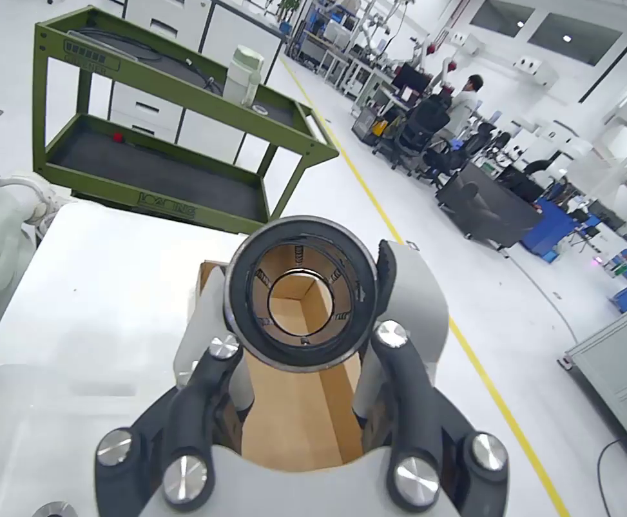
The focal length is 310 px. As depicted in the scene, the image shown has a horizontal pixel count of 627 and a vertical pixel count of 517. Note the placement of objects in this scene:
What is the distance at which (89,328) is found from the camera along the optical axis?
0.41 m

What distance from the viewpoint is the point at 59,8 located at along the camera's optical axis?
2760 mm

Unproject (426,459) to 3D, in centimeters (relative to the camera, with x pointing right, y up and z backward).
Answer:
(2.3, -4.1, -6.0)

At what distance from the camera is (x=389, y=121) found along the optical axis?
4297 millimetres

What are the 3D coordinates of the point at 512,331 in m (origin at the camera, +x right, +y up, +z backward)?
(1.593, -0.588, -2.418)

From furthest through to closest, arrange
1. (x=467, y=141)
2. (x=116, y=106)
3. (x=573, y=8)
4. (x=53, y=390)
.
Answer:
(x=573, y=8)
(x=467, y=141)
(x=116, y=106)
(x=53, y=390)

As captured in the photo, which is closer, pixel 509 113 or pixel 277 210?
pixel 277 210

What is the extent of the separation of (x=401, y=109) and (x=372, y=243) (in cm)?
283.5

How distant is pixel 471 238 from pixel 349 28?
4.50 metres

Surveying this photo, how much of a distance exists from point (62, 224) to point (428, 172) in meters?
4.64

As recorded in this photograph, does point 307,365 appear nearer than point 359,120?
Yes

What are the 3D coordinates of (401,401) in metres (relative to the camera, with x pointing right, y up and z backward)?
(0.021, -0.034, -0.072)

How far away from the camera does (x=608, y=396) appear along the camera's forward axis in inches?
82.41

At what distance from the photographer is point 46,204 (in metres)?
0.58

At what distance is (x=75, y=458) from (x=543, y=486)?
6.446 feet

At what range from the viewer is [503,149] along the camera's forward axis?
152.41 inches

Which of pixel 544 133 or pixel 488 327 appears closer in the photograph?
pixel 488 327

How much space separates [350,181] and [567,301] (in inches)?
130.57

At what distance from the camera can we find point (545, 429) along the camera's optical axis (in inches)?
67.33

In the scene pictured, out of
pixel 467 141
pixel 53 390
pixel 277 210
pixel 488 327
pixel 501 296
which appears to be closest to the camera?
pixel 53 390

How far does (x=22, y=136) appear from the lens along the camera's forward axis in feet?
4.76

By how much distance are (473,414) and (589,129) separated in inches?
313.12

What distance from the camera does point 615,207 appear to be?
22.254 feet
